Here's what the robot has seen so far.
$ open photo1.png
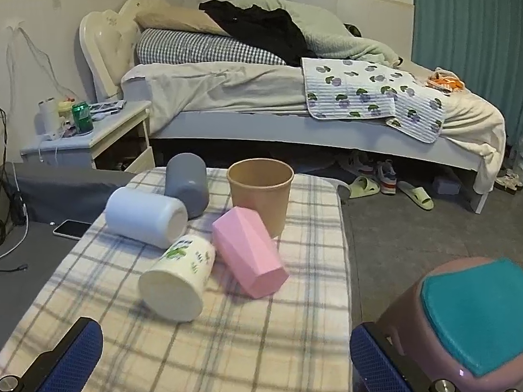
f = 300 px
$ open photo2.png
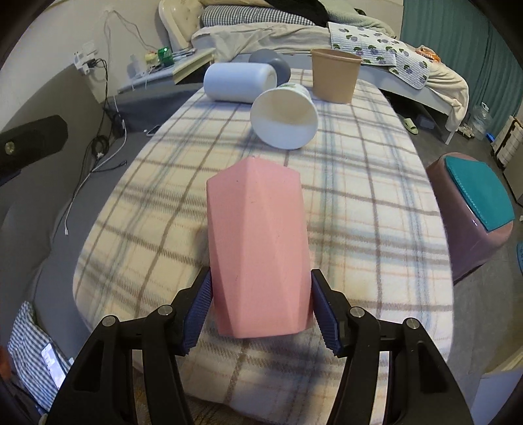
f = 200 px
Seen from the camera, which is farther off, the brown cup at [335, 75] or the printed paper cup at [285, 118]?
The brown cup
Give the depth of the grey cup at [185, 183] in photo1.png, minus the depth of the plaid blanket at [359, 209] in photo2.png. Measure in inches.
10.2 in
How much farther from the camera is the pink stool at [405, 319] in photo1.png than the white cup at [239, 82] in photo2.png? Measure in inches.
5.7 in
